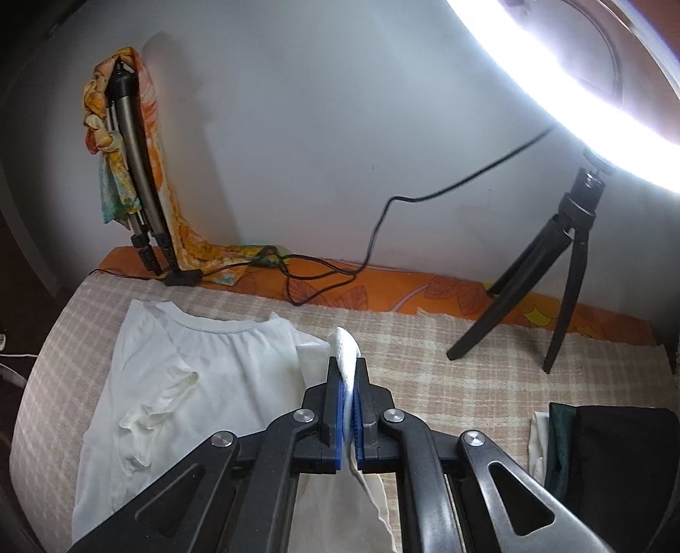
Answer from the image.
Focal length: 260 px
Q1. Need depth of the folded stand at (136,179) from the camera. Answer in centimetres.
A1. 22.4 centimetres.

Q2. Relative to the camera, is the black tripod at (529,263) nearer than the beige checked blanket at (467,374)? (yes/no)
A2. Yes.

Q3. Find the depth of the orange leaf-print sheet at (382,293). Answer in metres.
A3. 0.304 metres.

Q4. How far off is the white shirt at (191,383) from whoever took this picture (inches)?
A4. 8.7 inches.

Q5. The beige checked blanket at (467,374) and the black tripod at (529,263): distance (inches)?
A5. 4.8 inches.

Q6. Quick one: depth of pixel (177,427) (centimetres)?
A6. 19.2 centimetres.

